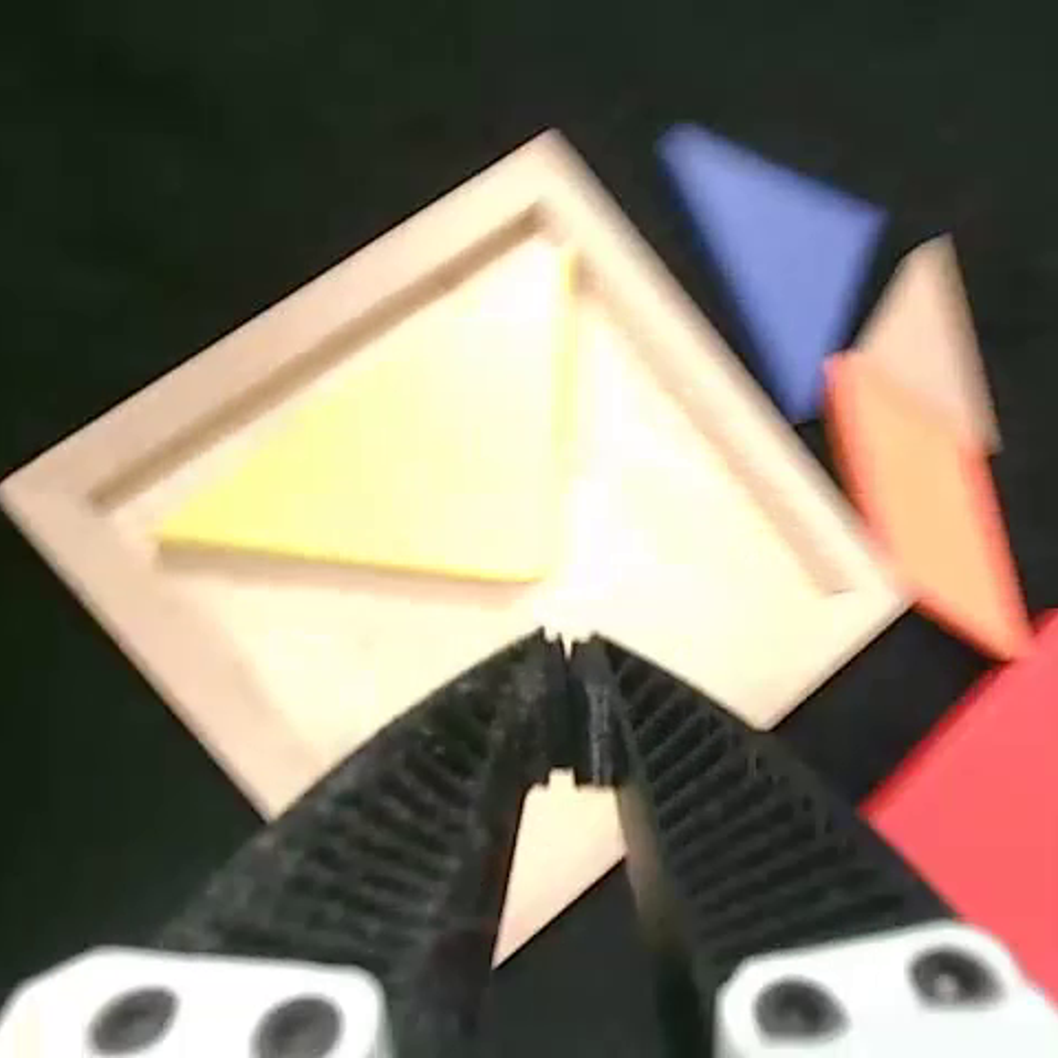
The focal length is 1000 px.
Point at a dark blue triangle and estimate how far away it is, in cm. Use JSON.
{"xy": [779, 252], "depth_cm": 21.1}
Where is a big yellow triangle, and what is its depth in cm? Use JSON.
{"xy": [415, 452], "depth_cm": 19.0}
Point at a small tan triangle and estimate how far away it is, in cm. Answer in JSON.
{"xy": [935, 331], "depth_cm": 22.0}
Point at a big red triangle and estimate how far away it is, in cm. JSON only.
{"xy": [1008, 796], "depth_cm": 21.3}
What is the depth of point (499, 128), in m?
0.202
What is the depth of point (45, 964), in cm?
17.5
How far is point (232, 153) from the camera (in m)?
0.190
